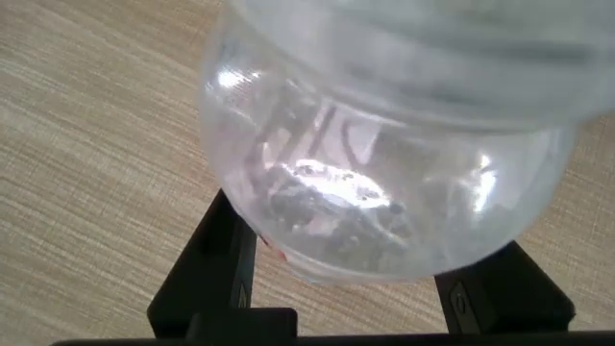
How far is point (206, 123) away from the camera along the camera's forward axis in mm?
211

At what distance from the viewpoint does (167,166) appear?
208 mm

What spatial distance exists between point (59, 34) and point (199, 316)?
0.266 metres

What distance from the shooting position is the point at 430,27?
23.8 centimetres

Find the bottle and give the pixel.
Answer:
(384, 143)

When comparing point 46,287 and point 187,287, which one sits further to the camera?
point 46,287

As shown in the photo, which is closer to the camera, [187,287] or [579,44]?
[187,287]

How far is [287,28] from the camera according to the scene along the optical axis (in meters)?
0.231

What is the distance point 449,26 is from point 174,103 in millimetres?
214

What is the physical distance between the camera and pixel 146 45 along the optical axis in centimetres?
22.9

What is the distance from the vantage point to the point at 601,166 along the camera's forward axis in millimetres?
217

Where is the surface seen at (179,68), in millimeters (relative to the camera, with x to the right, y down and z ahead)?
(-92, -74, 226)

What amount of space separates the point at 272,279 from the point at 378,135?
4.53 inches

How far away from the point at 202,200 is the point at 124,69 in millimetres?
114

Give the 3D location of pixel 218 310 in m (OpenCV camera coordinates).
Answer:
(-0.018, 0.030, 0.065)

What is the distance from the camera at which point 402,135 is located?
0.210 m

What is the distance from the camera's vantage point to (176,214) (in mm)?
201
